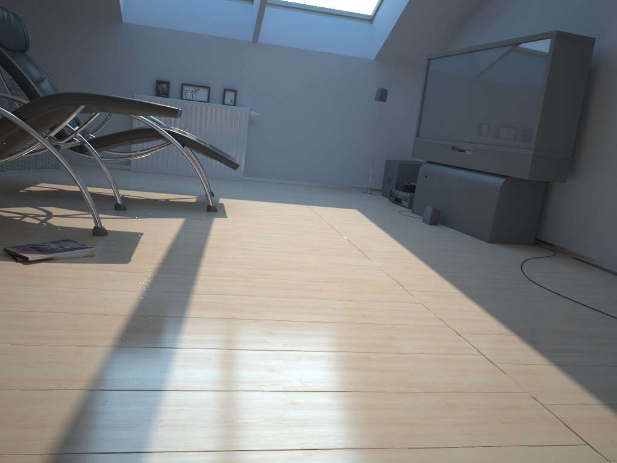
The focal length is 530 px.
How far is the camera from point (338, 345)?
67.2 inches

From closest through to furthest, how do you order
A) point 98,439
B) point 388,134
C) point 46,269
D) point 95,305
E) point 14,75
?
point 98,439
point 95,305
point 46,269
point 14,75
point 388,134

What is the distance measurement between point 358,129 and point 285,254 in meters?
3.67

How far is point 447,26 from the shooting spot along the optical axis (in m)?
5.50

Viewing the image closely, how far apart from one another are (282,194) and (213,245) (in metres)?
2.43

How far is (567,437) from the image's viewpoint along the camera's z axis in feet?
4.30

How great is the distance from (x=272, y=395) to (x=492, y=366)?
2.47 feet

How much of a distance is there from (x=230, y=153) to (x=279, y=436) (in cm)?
491

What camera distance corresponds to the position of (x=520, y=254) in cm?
357

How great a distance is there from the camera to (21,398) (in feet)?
3.96

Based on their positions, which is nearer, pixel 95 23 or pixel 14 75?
pixel 14 75

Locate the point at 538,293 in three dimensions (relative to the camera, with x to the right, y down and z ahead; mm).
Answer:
(1136, 304, 2634)

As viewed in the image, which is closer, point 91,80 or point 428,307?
point 428,307

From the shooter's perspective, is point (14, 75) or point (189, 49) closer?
point (14, 75)

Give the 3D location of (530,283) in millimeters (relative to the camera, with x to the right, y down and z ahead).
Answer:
(1173, 272, 2822)

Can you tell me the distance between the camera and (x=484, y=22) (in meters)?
5.06

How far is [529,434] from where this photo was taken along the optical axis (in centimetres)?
130

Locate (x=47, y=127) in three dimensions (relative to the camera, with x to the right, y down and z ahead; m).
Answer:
(-1.44, -0.57, 2.96)

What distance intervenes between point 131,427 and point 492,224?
127 inches

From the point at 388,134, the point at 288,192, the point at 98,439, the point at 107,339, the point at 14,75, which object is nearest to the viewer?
the point at 98,439

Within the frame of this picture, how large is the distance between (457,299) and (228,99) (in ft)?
13.5

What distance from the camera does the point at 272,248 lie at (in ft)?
9.63

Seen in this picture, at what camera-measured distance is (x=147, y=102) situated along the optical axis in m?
2.77
